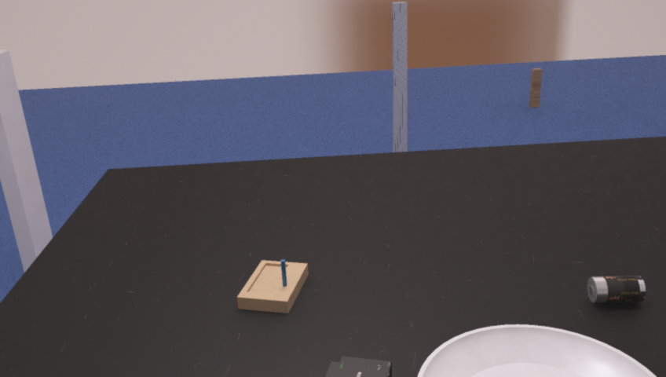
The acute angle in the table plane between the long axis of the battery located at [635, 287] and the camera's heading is 89 deg.
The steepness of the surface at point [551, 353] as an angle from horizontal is 30 deg.
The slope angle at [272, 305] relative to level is 90 deg.
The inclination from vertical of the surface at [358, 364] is 90 deg.
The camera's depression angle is 22 deg.
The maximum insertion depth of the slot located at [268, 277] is 4 mm.
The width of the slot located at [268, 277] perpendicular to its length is 35 mm.
